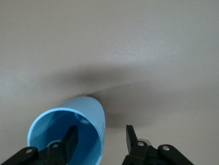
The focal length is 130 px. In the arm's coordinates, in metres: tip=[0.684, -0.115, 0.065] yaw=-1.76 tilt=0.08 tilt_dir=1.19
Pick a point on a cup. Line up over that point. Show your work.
Cup: at (89, 139)
Spot straight below the gripper: (101, 131)
Error right in the image ~ -0.023 m
Error up in the image ~ -0.029 m
Image right, in the arm's axes = (cos(yaw), sin(yaw)) = (cos(-1.76), sin(-1.76)) = (-0.188, -0.982)
Image up, in the arm's axes = (-sin(yaw), cos(yaw)) = (0.982, -0.188)
Move = error right * image right + error up * image up = -0.023 * (-0.188, -0.982) + (-0.029) * (0.982, -0.188) = (-0.024, 0.028) m
Goal = tip + move = (0.684, -0.115) + (-0.024, 0.028) = (0.660, -0.087) m
Distance to move = sqrt((-0.024)**2 + 0.028**2) = 0.037 m
Lined up before moving (within 0.02 m)? 0.037 >= 0.02, so no
